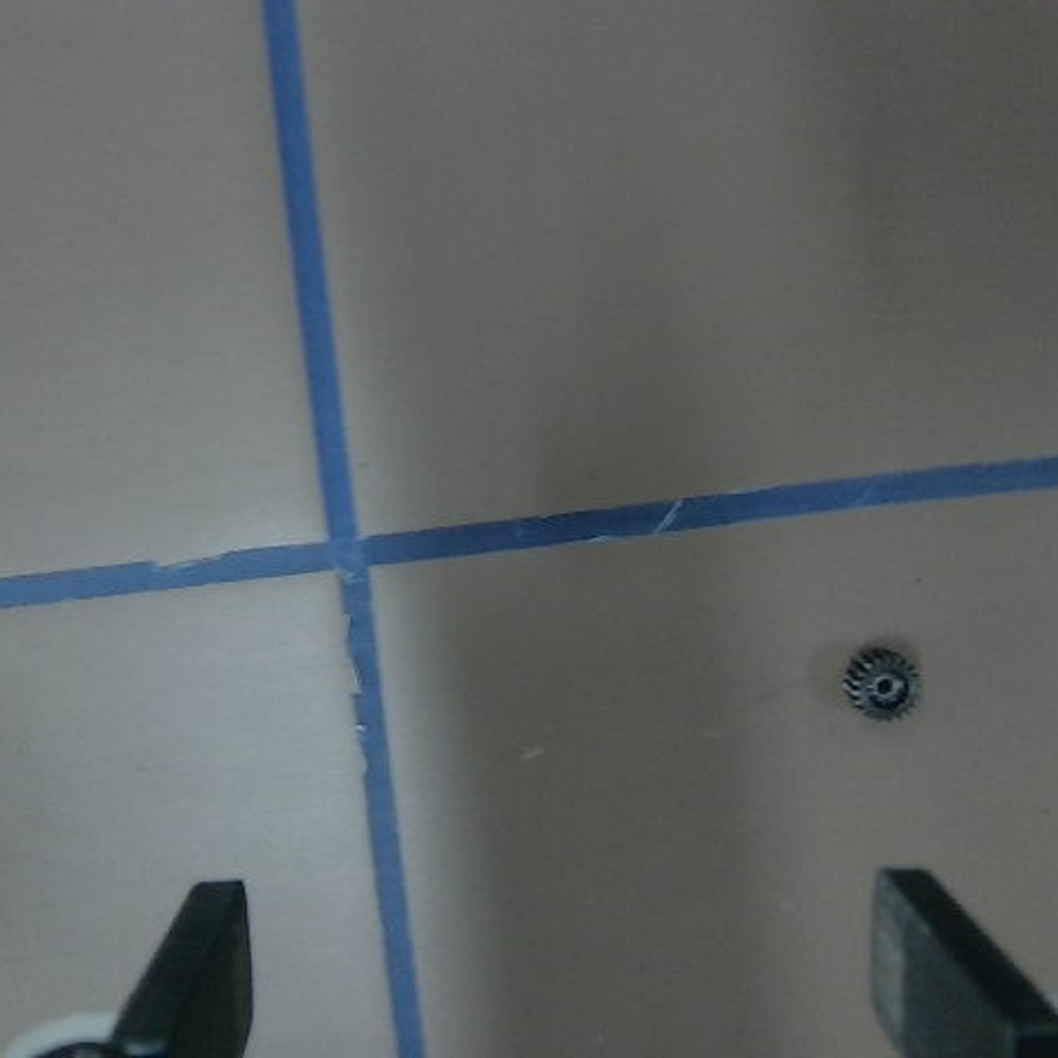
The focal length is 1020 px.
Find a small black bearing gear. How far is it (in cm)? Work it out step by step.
Pixel: (880, 677)
Edges: (845, 684), (920, 684)
Span in the image = 920 - 845 = 75 px
Actual span ≈ 2.4 cm
Distance from the camera = focal length · actual span / span in the image = 1020 · 2.4 / 75 = 32.6 cm
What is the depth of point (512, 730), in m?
0.337
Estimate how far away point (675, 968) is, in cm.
34.8
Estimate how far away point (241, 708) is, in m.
0.340
